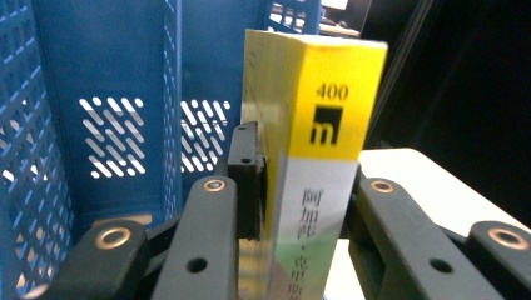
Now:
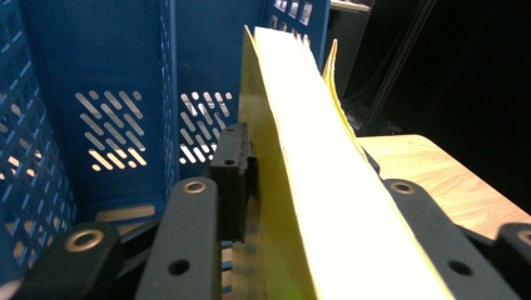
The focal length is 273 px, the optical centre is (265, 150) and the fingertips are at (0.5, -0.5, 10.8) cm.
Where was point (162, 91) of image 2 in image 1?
[163, 98]
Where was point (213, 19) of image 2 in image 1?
[214, 30]
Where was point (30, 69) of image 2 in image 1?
[39, 73]
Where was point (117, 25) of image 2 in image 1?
[122, 33]
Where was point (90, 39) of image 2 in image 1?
[97, 46]
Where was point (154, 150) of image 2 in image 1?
[153, 158]
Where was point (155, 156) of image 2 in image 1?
[154, 164]
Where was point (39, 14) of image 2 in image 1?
[50, 22]
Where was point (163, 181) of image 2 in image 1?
[161, 190]
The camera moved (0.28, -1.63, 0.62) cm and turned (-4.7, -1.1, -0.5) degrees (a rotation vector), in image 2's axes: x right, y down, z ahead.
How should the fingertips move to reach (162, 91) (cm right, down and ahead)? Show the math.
Match in image 1: (163, 98)
Lens distortion: small
Without the rotation = (163, 98) rotated by (4.7, 1.1, 0.5) degrees = (168, 74)
Parallax in y = 74 − 91 = -17 px
Pixels from centre = 74 − 150 = -76 px
Depth = (focal length × move down − pixels from centre × move ahead) ÷ parallax = (273 × (-1.63) − (-76) × 0.62) ÷ (-17) = (-444.99 − (-47.12)) ÷ (-17) = -397.87 ÷ (-17) = 23.4 cm
Right of the camera = (x − centre x) × depth ÷ focal length = (162 − 265) × 23.4 ÷ 273 = -8.8 cm
Down from the camera = (y − centre y) × depth ÷ focal length = (91 − 150) × 23.4 ÷ 273 = -5.1 cm
Offset = (right, down, depth) − fingertips = (-8.8, -5.1, 23.4) − (0.5, -0.5, 10.8) = (-9.3, -4.6, 12.6) cm
Between the fingers? no
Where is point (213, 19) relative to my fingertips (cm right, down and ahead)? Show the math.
Match in image 1: (214, 30)
Lens distortion: small
Without the rotation = (214, 30) rotated by (4.7, 1.1, 0.5) degrees = (219, 2)
Parallax in y = 2 − 19 = -17 px
Pixels from centre = 2 − 150 = -148 px
Depth = (focal length × move down − pixels from centre × move ahead) ÷ parallax = (273 × (-1.63) − (-148) × 0.62) ÷ (-17) = (-444.99 − (-91.76)) ÷ (-17) = -353.23 ÷ (-17) = 20.8 cm
Right of the camera = (x − centre x) × depth ÷ focal length = (213 − 265) × 20.8 ÷ 273 = -4.0 cm
Down from the camera = (y − centre y) × depth ÷ focal length = (19 − 150) × 20.8 ÷ 273 = -10.0 cm
Offset = (right, down, depth) − fingertips = (-4.0, -10.0, 20.8) − (0.5, -0.5, 10.8) = (-4.5, -9.5, 10.0) cm
Between the fingers? no
